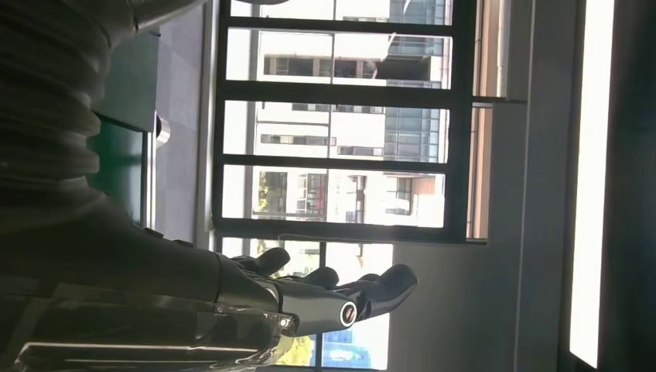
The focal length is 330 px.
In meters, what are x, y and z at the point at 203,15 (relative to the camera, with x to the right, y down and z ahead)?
(-0.937, -1.327, 2.516)

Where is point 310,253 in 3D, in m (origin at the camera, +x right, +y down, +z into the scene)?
(-0.129, 0.494, 2.633)

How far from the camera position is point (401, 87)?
2.552m

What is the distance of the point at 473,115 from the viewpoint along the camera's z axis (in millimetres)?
2525

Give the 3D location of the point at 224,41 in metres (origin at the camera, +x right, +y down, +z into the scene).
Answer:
(-0.827, -1.203, 2.680)

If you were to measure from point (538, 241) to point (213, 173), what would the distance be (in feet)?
7.988

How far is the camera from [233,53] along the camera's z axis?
2681mm

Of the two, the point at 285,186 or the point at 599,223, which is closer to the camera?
the point at 599,223

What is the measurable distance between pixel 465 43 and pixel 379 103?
77.8 centimetres

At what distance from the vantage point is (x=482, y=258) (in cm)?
243.9

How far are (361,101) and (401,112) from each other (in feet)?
1.057

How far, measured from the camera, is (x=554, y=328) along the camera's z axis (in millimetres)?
2240

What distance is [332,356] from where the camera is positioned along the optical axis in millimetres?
2517

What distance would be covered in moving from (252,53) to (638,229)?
283.4 centimetres

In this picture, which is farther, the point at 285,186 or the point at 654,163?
the point at 285,186

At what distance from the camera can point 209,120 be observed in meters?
2.553

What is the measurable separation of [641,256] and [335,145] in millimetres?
2014

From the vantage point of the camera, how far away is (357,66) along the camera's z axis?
2601 millimetres

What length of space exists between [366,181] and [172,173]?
1.372 meters

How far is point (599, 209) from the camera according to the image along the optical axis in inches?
59.95
